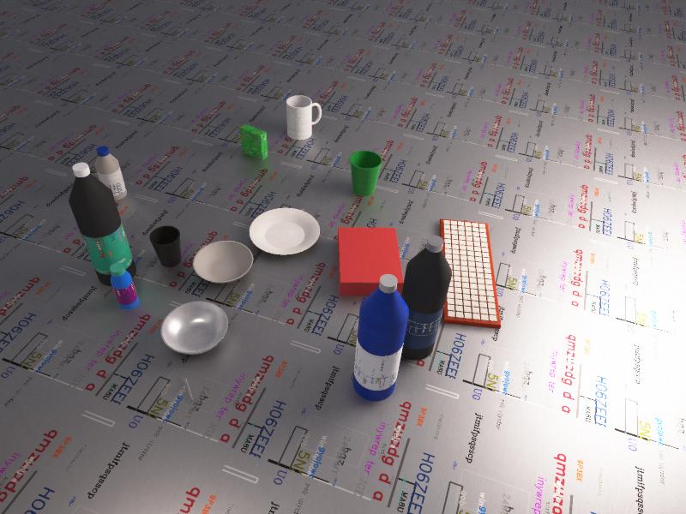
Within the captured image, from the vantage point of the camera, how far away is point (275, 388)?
1.141m

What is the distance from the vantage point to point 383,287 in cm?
93.7

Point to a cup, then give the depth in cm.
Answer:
(364, 176), 154.1 cm

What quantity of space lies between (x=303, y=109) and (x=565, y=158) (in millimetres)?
847

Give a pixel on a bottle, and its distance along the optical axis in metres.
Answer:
(424, 298), 1.064 metres

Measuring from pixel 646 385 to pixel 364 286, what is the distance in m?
0.636

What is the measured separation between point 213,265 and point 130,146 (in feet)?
2.019

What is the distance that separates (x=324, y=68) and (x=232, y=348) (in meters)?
1.343

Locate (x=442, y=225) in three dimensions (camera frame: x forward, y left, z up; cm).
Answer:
(150.4, -26.9, 8.4)

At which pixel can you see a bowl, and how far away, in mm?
[195,327], 1238 mm

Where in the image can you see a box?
(254, 141)

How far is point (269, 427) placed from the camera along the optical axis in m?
1.078

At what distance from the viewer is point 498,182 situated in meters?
1.676

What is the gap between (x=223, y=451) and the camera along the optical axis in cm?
104.1

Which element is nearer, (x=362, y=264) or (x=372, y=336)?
(x=372, y=336)

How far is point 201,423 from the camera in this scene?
3.539ft

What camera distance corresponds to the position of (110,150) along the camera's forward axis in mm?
1714

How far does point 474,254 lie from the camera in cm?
142.7

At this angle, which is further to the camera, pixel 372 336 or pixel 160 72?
pixel 160 72

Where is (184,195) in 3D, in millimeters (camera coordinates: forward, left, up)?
(1572, 445, 172)

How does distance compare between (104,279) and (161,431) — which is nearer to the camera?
(161,431)
